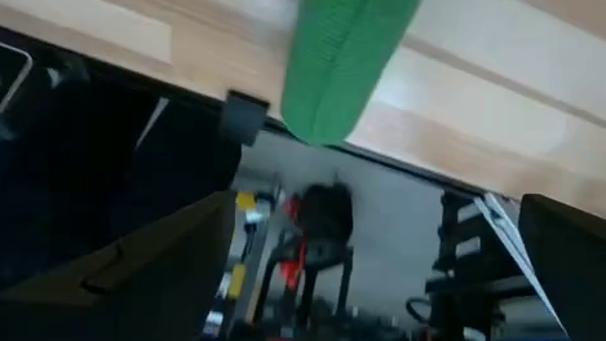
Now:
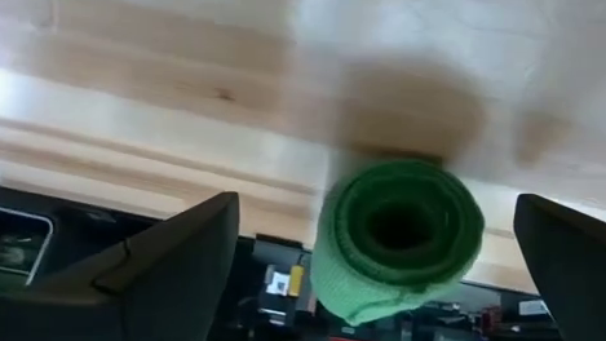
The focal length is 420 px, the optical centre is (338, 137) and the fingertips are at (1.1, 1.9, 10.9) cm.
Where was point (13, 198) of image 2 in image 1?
out of view
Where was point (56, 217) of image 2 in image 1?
[35, 54]
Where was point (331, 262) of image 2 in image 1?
out of view
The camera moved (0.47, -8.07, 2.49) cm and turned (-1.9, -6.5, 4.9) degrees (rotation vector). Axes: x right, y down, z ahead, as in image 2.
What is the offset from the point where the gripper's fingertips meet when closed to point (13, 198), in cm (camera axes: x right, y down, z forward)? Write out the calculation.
Same point in image 1: out of view, so can't triangulate
Depth by eye ≈ 21.2 cm
Right of the camera ≈ -16.6 cm
Down from the camera ≈ 3.1 cm
From the fingertips = (right, down, depth) − fingertips = (-16.6, 3.1, 21.2) − (1.1, 1.9, 10.9) = (-17.7, 1.2, 10.3) cm
Between the fingers? no
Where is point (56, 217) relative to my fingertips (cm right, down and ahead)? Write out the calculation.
Same point in image 1: (35, 54)
Lens distortion: small
Without the rotation = (35, 54) rotated by (1.9, 6.5, -4.9) degrees = (95, 68)
Disparity in y = 68 − 217 = -149 px
Pixels from centre = 68 − 137 = -69 px
Depth = (focal length × move down − pixels from centre × move ahead) / disparity = (420 × (-8.07) − (-69) × 2.49) / (-149) = (-3389.4 − (-171.81)) / (-149) = -3217.59 / (-149) = 21.6 cm
Right of the camera ≈ -14.7 cm
Down from the camera ≈ 4.2 cm
From the fingertips = (right, down, depth) − fingertips = (-14.7, 4.2, 21.6) − (1.1, 1.9, 10.9) = (-15.8, 2.3, 10.7) cm
Between the fingers? no
